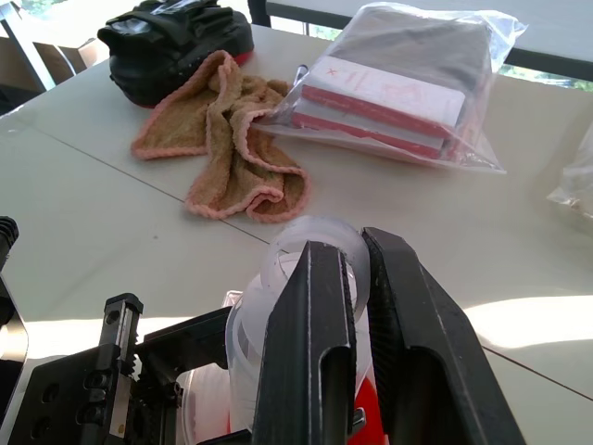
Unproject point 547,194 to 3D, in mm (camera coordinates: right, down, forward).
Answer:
(252, -25, 361)

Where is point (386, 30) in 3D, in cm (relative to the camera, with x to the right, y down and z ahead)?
(11.7, -24.4, 46.4)

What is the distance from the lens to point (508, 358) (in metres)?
0.260

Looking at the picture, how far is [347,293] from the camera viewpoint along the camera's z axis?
67mm

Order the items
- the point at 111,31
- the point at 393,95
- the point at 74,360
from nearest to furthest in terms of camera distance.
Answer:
1. the point at 74,360
2. the point at 393,95
3. the point at 111,31

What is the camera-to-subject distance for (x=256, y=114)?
1.297 ft

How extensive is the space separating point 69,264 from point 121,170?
0.141 metres

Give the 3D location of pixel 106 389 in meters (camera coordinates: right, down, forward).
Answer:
(-0.060, 0.054, 0.113)

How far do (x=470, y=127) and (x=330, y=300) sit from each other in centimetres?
36.0

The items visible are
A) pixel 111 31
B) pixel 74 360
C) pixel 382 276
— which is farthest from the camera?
pixel 111 31

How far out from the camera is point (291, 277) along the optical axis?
7.4 cm

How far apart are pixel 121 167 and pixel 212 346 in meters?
0.368

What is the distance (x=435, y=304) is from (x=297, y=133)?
0.347m

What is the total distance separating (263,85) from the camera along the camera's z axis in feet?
1.578

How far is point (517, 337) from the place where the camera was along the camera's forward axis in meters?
0.270

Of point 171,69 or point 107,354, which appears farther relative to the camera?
point 171,69

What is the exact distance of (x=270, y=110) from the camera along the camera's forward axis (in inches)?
15.98

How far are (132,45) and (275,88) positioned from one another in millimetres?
194

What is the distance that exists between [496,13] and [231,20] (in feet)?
1.229

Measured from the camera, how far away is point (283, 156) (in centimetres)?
41.4

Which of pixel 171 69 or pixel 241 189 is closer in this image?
pixel 241 189

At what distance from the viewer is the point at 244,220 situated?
1.200 feet

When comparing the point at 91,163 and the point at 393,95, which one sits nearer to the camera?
the point at 393,95
